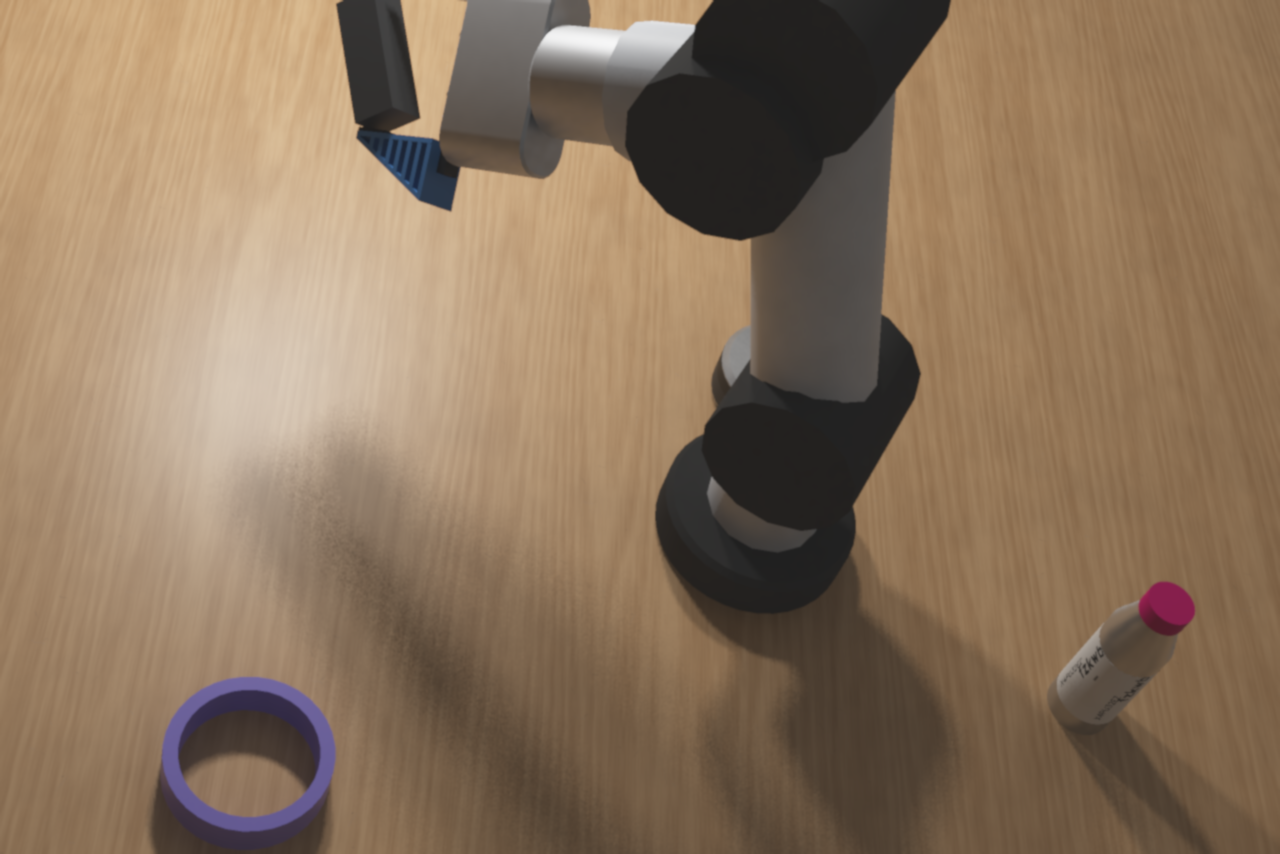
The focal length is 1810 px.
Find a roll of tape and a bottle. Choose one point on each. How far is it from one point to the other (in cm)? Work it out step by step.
Roll of tape: at (255, 700), depth: about 101.2 cm
Bottle: at (1120, 659), depth: about 109.0 cm
Gap in the image plane: about 50.6 cm
Depth gap = 109.0 - 101.2 = 7.8 cm
Distance = sqrt(gap in the image plane^2 + depth gap^2) = sqrt(50.6^2 + 7.8^2) = 51.2 cm
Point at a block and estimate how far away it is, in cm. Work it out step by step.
Pixel: (378, 63)
Edges: (346, 69), (410, 58)
Apparent size = sqrt((410 - 346)^2 + (69 - 58)^2) = 65 px
True size: about 3.8 cm
Distance from the camera = focal length * true size / apparent size = 1810 * 3.8 / 65 = 105.8 cm
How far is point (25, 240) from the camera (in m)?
1.18
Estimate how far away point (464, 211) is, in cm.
129.3
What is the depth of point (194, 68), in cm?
131.1
